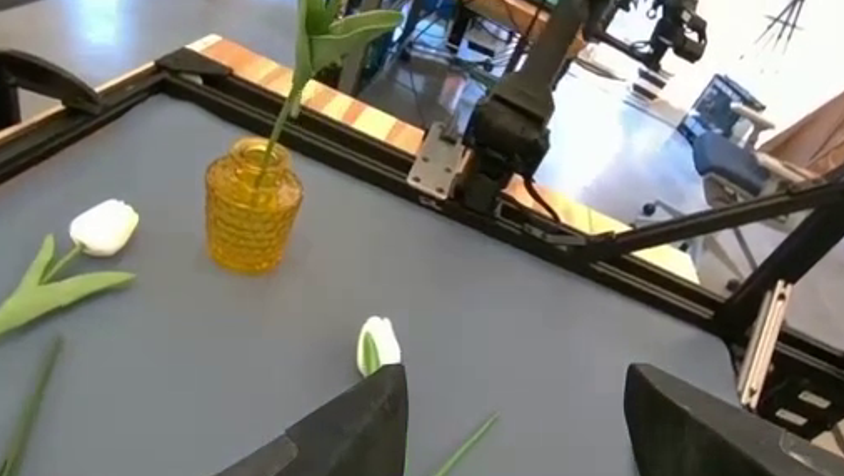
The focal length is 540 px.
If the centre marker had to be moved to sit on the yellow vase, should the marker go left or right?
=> Left.
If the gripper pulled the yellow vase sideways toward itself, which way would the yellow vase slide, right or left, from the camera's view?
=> Right.
